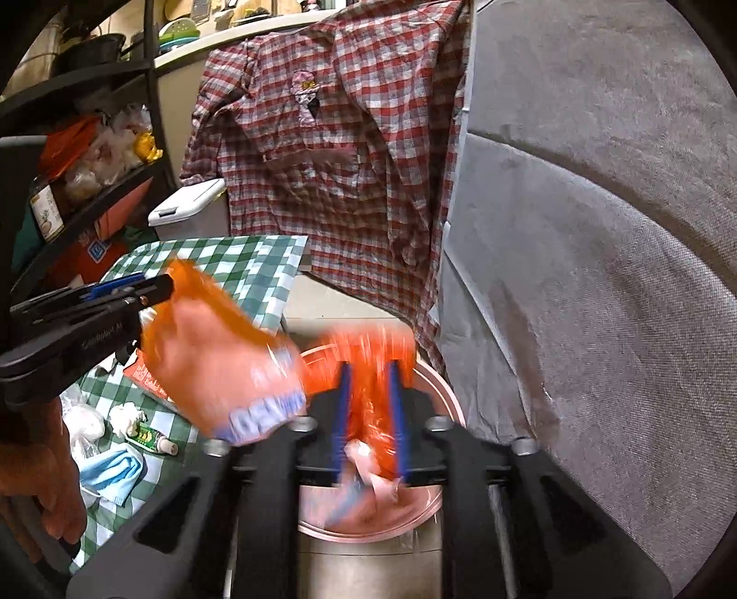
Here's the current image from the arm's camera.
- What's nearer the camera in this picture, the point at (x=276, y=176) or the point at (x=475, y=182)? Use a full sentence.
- Of the point at (x=276, y=176) and the point at (x=475, y=182), the shallower in depth is the point at (x=475, y=182).
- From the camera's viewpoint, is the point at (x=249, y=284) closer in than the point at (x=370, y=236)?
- Yes.
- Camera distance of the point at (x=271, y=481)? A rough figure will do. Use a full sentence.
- The camera's distance to the point at (x=271, y=481) comes out to 6 centimetres.
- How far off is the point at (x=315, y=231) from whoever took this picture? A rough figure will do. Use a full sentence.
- The point at (x=315, y=231) is at a depth of 81 centimetres.
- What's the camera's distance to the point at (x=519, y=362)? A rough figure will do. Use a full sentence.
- From where the picture was taken, the point at (x=519, y=362) is about 23 centimetres away.
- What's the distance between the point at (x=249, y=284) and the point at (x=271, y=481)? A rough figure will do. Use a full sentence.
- Measured in 3D, the distance from the point at (x=249, y=284) to the point at (x=271, y=481) is 39 centimetres.
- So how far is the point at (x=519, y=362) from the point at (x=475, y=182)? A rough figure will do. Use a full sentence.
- As the crow flies, the point at (x=519, y=362) to the point at (x=475, y=182) is 23 centimetres.
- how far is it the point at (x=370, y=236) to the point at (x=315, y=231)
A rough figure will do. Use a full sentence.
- Going straight from the point at (x=370, y=236) to the point at (x=315, y=231) covers 20 centimetres.
